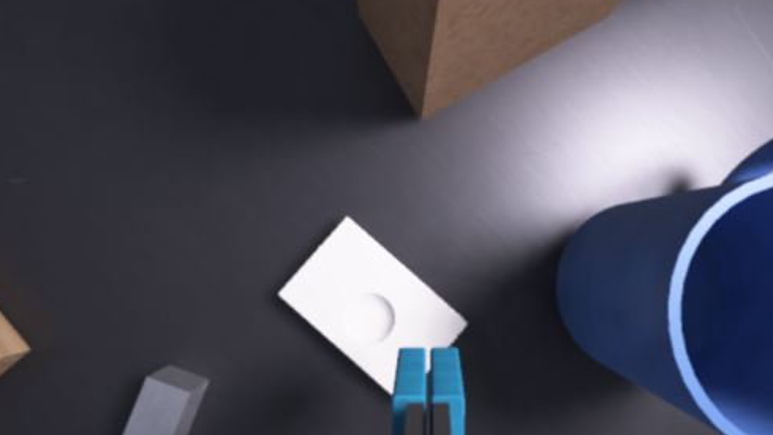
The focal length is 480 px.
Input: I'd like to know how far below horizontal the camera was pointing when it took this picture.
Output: About 86 deg.
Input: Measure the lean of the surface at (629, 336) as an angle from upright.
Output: About 0 deg.
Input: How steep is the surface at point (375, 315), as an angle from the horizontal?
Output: About 0 deg.
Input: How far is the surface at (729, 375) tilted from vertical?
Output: About 0 deg.
